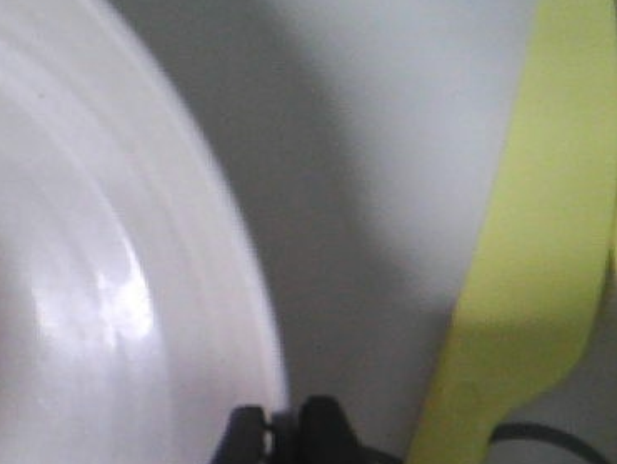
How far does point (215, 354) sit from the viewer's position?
0.486 ft

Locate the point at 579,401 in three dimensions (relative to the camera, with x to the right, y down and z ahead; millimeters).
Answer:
(45, 28, 137)

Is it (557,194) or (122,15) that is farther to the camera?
(122,15)

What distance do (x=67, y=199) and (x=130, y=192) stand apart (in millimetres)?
15

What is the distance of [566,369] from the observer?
0.450 feet

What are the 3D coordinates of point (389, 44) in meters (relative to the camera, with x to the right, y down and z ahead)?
(0.015, -0.035, 0.154)

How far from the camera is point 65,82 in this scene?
0.489 feet

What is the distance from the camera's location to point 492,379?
0.461 feet

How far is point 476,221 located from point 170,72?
0.227 feet

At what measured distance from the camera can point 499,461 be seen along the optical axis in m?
0.141

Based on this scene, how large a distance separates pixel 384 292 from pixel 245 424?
53 millimetres

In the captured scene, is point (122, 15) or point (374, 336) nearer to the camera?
point (374, 336)

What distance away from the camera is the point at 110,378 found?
0.528 ft

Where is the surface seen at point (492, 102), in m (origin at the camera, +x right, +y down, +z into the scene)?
(0.033, -0.023, 0.148)

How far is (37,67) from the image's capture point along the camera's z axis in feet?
0.494

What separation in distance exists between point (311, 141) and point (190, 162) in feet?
0.091

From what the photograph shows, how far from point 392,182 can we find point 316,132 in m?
0.018

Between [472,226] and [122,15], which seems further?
[122,15]

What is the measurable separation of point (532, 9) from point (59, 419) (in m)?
0.120

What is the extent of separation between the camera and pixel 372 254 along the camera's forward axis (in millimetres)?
152

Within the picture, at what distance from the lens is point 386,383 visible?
5.86 inches
